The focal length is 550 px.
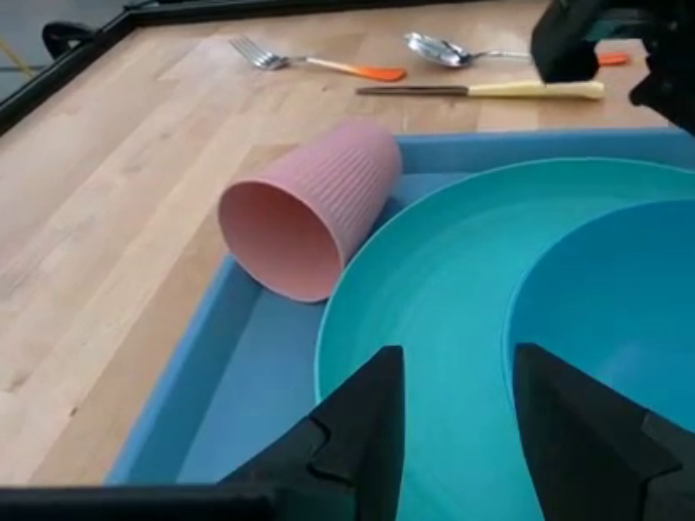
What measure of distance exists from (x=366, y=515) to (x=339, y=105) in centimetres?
46.0

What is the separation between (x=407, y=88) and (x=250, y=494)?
0.485 metres

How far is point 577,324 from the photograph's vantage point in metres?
0.238

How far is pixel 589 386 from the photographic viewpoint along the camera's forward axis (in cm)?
8.0

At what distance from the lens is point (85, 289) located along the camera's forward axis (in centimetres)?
38.3

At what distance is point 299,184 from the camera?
281 millimetres

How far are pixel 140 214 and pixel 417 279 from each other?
0.787 ft

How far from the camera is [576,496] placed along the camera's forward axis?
7.2 cm

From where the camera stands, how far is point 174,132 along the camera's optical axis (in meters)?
0.521

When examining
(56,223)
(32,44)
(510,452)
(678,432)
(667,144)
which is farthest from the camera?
(32,44)

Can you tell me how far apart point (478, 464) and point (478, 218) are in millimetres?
145

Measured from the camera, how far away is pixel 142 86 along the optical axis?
2.007 ft

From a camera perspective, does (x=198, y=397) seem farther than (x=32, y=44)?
No

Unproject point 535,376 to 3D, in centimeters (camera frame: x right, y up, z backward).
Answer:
(3.1, -1.9, -8.7)

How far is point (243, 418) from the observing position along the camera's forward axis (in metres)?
0.276

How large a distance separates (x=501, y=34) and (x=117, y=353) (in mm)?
448

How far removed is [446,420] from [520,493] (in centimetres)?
4.5

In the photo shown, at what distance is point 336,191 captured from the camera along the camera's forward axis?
0.958 feet

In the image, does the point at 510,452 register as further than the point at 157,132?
No

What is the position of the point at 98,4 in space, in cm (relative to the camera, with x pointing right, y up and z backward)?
(-173.8, 180.5, -403.5)

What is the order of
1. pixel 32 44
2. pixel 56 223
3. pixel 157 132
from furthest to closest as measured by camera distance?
pixel 32 44
pixel 157 132
pixel 56 223

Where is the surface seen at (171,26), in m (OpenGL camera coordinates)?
(-0.227, 0.305, -0.737)

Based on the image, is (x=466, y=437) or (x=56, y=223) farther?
(x=56, y=223)
